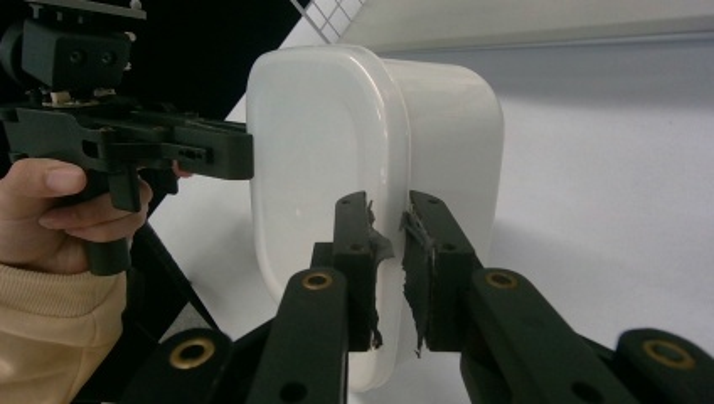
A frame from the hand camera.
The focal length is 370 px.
[request] What's the depth of the spot at column 532, row 69 in this frame (mm)? Format: JSON
[reply] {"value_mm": 242}
[request] I'd like to know the distance between the spot at column 435, row 184 and the container @ column 320, row 152. Report lengths in mm. Format: JSON
[reply] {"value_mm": 51}
[request] Which has the larger depth value, the container @ column 320, row 152 or the spot at column 435, row 184? Format: JSON
[reply] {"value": "container @ column 320, row 152"}
[request] Estimate the distance from the camera to the spot at column 450, row 308. Report lengths in mm. Format: JSON
[reply] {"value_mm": 75}
[request] I need the actual distance from the spot at column 39, row 31 to the spot at column 450, row 308, not the on-screen one. Report lengths in mm. Format: JSON
[reply] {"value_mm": 227}
